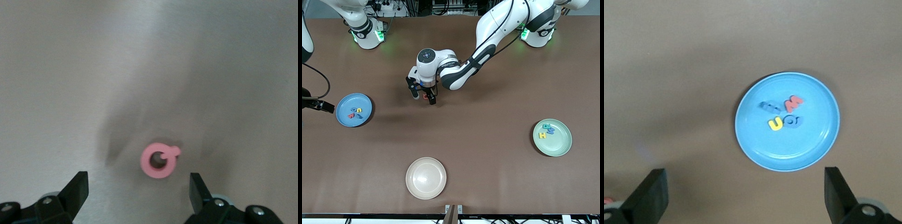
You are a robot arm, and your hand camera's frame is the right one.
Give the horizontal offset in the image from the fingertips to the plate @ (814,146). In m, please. 0.11 right
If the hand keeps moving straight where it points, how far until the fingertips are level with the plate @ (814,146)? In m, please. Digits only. 0.35
